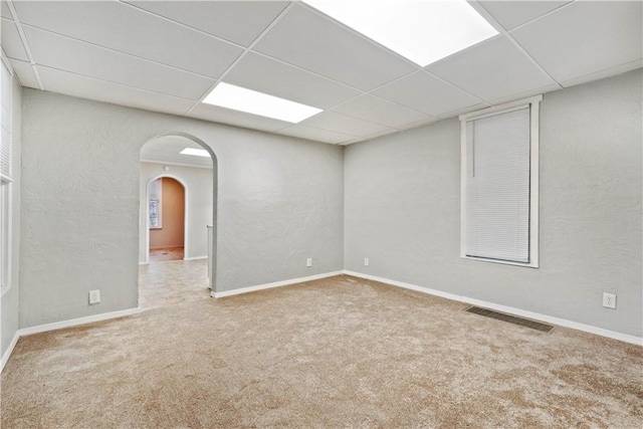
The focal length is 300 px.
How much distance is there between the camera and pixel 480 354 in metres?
2.46

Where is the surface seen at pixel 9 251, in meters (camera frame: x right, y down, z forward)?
(-2.60, 0.31, 2.51)

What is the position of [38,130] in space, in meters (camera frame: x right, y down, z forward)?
(-2.71, -0.81, 2.89)

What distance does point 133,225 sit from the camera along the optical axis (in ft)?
11.2

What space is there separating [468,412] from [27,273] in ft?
12.6

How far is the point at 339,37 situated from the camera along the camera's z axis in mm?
2086

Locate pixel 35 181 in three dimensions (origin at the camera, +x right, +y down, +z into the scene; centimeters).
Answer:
(-274, -32, 288)

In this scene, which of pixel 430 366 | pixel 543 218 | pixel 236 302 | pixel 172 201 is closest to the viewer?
pixel 430 366

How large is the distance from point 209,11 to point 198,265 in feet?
19.1

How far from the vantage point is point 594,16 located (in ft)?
6.15

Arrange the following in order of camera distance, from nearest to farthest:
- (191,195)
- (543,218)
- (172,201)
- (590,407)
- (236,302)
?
(590,407) < (543,218) < (236,302) < (191,195) < (172,201)

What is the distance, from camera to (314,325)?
122 inches

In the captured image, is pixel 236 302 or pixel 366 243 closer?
pixel 236 302

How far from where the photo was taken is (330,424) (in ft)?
5.40

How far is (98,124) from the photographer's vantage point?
3.20 meters

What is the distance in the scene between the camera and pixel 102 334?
2838 millimetres

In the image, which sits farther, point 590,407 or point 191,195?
point 191,195

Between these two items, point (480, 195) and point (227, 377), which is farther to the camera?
point (480, 195)

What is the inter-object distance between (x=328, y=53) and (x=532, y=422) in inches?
106

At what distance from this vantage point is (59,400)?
1.85 meters

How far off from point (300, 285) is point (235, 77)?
3108mm

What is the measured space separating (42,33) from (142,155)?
485cm

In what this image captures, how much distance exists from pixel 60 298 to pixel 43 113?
1.83 metres
